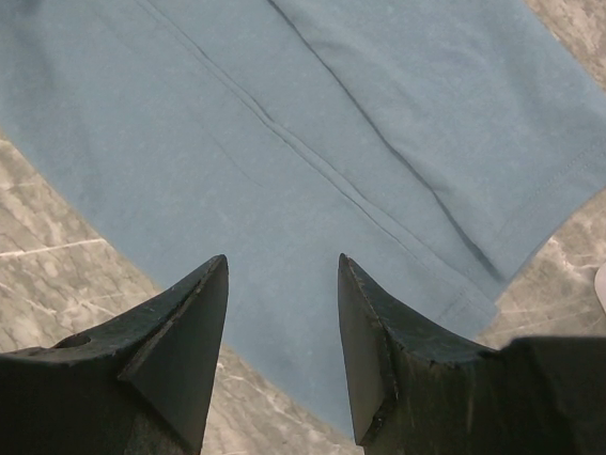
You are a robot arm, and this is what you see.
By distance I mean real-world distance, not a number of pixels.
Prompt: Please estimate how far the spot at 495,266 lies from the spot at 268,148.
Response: 15cm

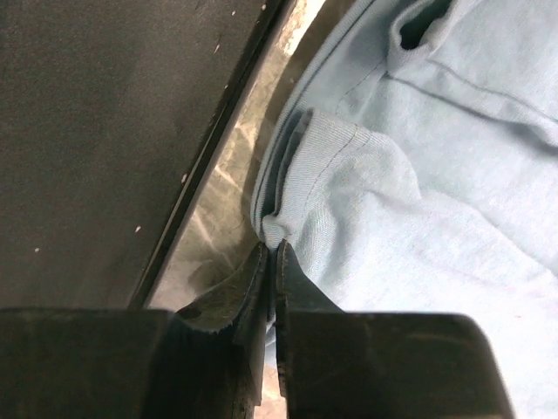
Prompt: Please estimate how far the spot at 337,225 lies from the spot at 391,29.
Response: 8cm

